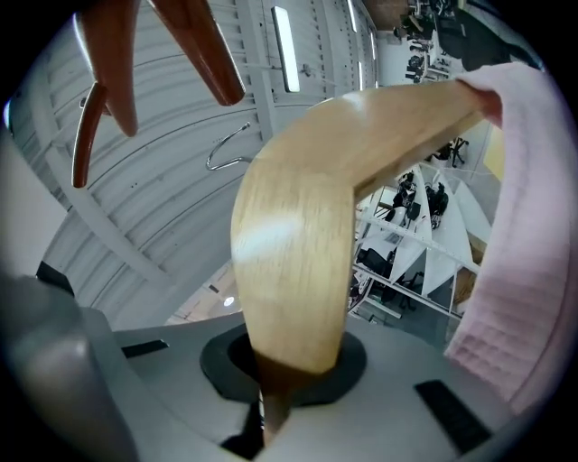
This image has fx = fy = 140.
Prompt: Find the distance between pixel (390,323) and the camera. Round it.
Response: approx. 181 centimetres

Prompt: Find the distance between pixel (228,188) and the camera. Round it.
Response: approx. 149 centimetres

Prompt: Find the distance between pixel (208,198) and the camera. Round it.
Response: approx. 134 centimetres

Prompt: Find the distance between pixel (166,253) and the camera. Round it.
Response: approx. 113 centimetres

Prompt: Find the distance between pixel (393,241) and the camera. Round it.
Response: approx. 128 centimetres

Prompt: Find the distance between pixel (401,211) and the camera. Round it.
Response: approx. 115 centimetres

